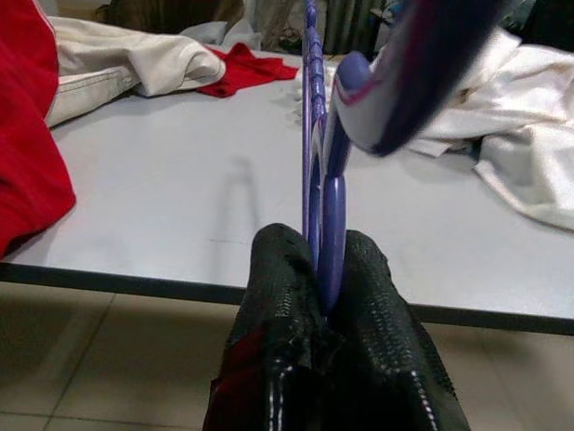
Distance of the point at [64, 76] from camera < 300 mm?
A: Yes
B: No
B
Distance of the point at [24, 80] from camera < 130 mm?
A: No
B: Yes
A
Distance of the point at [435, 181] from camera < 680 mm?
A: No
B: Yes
B
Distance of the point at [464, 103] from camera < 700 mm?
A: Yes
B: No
A
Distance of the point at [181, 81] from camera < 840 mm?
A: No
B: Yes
B
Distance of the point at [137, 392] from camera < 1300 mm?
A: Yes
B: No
A
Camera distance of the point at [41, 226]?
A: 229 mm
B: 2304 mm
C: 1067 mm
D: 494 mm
A
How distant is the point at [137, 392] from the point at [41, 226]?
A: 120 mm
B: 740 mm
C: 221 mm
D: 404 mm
B
